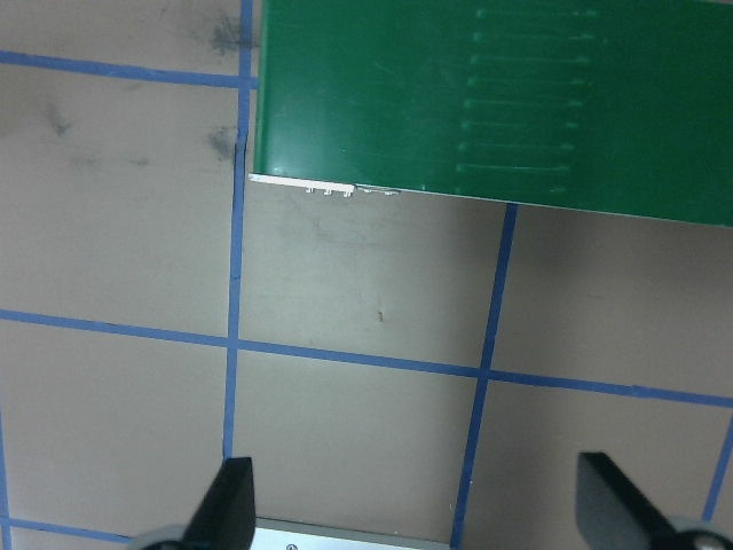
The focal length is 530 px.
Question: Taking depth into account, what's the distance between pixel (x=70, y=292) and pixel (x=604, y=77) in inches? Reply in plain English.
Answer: Measured point to point, pixel (x=70, y=292) and pixel (x=604, y=77) are 19.6 inches apart.

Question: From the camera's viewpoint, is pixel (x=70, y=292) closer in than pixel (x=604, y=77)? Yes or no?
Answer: No.

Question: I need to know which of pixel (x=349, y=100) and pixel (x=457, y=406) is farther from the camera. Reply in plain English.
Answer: Measured from the camera, the farther of pixel (x=349, y=100) and pixel (x=457, y=406) is pixel (x=457, y=406).

